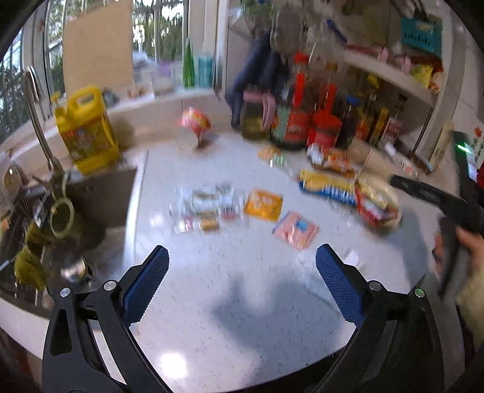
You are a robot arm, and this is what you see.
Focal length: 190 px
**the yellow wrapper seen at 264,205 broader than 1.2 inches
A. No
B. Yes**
B

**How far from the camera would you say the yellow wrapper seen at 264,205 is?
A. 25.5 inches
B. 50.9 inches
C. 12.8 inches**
C

